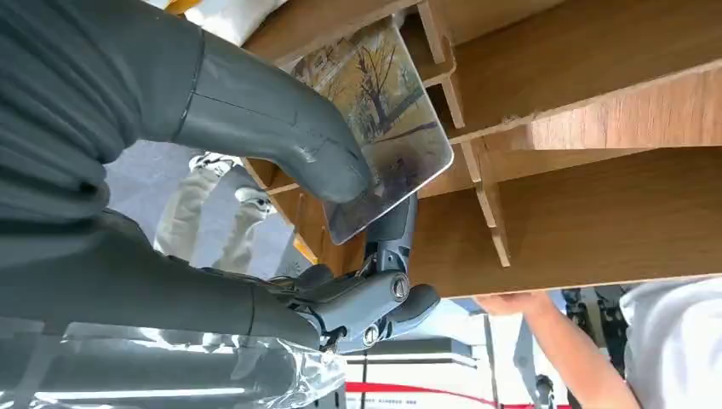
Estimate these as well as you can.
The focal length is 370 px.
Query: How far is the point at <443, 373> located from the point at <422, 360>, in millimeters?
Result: 319 millimeters.
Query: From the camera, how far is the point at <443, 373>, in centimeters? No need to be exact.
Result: 507 centimeters.
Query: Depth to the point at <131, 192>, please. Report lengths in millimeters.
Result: 1914 millimeters.
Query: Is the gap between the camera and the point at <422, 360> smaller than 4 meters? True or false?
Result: False.
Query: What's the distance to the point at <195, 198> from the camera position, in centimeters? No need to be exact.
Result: 154 centimeters.
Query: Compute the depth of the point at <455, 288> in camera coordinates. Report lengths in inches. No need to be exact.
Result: 9 inches.
